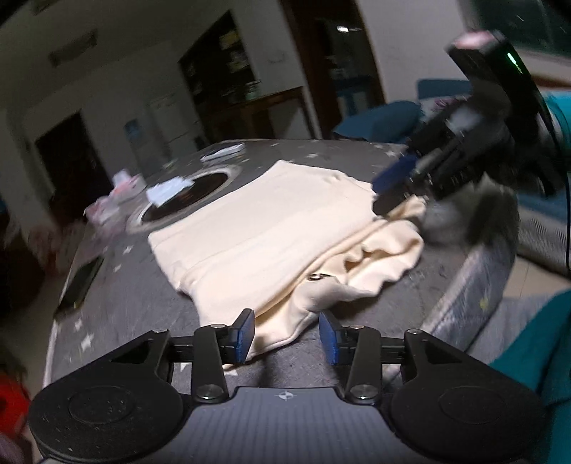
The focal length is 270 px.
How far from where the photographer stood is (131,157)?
3.981 m

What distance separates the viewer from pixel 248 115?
214.9 centimetres

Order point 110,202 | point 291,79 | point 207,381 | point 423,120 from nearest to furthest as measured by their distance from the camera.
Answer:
point 207,381
point 110,202
point 423,120
point 291,79

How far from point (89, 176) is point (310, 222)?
4979 millimetres

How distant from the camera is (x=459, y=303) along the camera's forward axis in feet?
0.537

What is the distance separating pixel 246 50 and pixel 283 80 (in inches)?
29.38

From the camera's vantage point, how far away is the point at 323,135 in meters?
2.595

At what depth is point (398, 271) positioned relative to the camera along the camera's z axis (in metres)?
0.199

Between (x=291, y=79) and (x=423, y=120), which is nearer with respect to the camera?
(x=423, y=120)

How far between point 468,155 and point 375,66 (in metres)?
2.099

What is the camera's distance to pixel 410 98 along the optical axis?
5.205 feet

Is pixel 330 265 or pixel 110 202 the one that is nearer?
pixel 330 265

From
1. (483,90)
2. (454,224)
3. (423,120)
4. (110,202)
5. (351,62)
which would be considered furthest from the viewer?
(351,62)

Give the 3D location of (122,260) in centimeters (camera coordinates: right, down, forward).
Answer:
(-29.0, 1.7, 40.2)

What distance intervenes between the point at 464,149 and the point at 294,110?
2896 mm

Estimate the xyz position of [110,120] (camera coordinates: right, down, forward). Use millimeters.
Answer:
(-3123, -2300, 3492)

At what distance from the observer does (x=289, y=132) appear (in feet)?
9.647

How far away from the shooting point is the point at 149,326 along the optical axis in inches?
9.44

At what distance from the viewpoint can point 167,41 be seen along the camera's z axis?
3458 millimetres

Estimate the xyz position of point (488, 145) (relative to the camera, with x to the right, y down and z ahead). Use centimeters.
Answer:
(14.1, -7.4, 13.4)

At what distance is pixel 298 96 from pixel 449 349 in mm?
2814

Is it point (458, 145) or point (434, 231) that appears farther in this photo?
point (434, 231)

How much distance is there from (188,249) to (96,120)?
4959 millimetres
